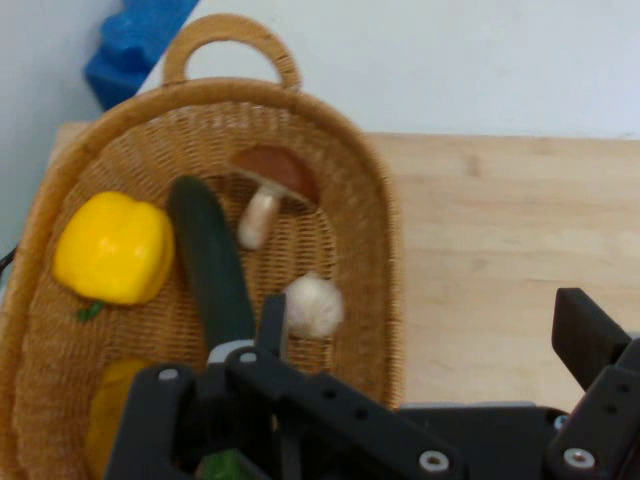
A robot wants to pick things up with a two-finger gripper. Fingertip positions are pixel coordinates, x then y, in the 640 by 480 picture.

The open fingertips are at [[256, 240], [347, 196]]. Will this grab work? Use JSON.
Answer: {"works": false, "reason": "slips"}

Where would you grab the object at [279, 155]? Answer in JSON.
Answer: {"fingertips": [[258, 140], [288, 230]]}

